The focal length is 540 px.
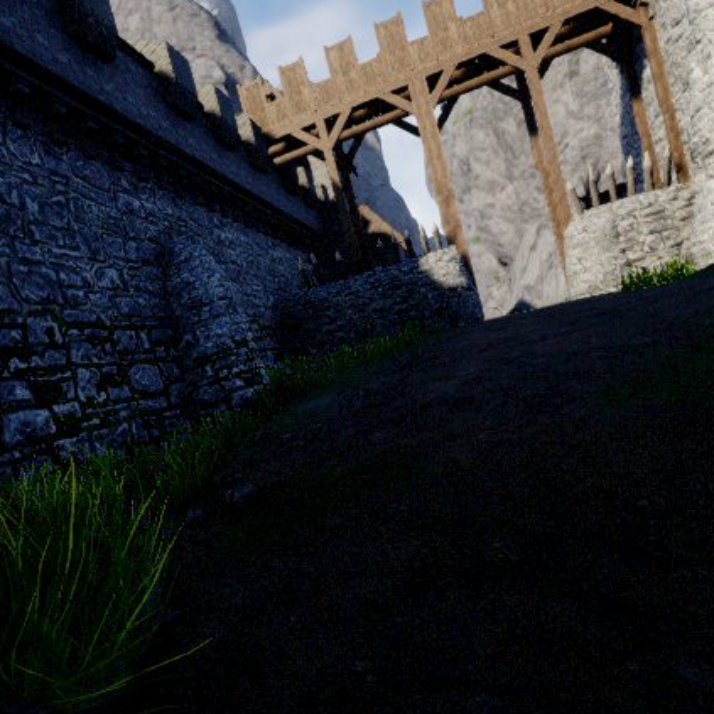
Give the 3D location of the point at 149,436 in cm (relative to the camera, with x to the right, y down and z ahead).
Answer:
(-480, 186, 1203)

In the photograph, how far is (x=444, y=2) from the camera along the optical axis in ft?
70.5

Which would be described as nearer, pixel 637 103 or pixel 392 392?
pixel 392 392

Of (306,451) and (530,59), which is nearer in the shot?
(306,451)

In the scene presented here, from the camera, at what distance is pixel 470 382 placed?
9230 millimetres

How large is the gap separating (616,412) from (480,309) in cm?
1564

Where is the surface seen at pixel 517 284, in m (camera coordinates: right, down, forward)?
(16.22, -7.13, 57.24)

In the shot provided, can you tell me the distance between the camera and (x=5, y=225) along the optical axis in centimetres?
971

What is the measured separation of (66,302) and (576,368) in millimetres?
9491

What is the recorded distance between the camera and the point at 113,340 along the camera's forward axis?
11765 mm

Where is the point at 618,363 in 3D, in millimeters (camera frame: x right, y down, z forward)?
(3571, 133, 7696)

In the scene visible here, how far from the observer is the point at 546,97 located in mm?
48564

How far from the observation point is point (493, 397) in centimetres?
774

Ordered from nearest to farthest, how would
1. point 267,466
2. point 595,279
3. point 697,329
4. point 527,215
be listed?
point 267,466 → point 697,329 → point 595,279 → point 527,215

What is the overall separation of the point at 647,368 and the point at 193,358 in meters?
10.8

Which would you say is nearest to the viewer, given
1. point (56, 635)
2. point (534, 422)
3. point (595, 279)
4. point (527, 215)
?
point (56, 635)

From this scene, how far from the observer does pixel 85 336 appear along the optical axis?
10.9 m

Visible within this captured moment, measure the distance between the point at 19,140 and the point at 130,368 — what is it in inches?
197

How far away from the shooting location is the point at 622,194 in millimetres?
47257

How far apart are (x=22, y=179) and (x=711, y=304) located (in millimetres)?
12590

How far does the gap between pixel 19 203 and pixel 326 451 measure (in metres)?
7.89

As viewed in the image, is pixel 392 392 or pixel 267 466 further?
pixel 392 392

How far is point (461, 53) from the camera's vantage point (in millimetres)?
21453
